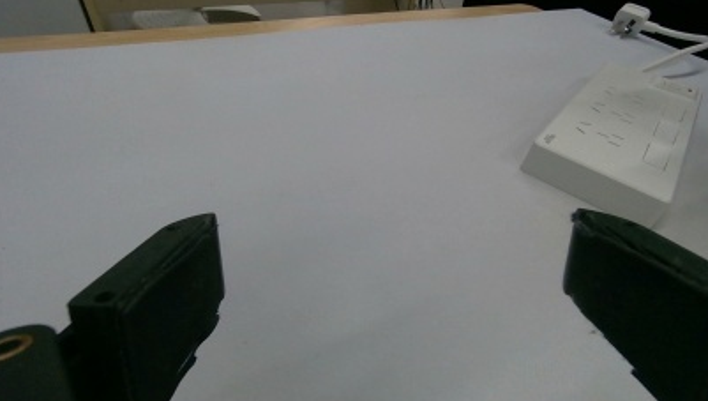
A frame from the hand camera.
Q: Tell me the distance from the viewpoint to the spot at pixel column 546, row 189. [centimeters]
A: 26.2 cm
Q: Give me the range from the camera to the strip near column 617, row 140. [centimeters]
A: 27.1 cm
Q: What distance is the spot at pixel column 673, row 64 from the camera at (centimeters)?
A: 46.5 cm
